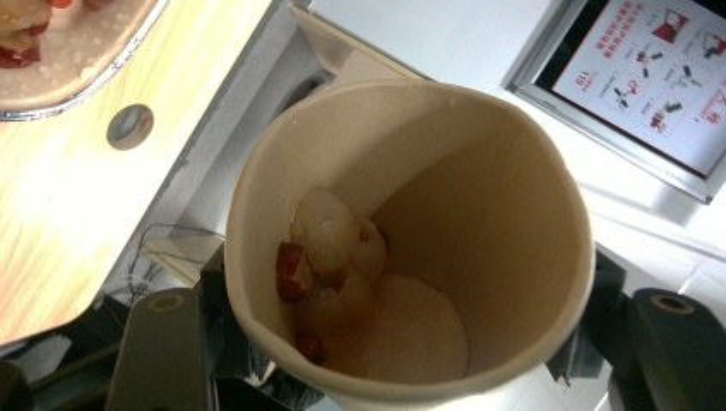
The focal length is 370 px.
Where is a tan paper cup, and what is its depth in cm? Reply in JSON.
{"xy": [430, 153], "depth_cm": 11.8}
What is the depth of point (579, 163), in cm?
134.0
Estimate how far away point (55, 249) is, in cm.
35.1
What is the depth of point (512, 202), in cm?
9.5
